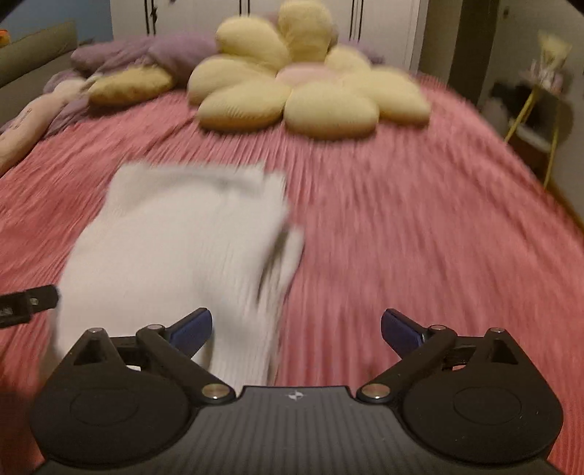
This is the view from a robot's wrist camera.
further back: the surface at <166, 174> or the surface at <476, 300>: The surface at <166, 174>
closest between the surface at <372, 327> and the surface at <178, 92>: The surface at <372, 327>
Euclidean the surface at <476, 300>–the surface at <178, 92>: 0.792 m
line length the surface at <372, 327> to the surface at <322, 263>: 0.072 m
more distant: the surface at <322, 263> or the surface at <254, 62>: The surface at <254, 62>
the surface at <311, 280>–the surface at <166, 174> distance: 0.202 m
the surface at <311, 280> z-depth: 0.226 m
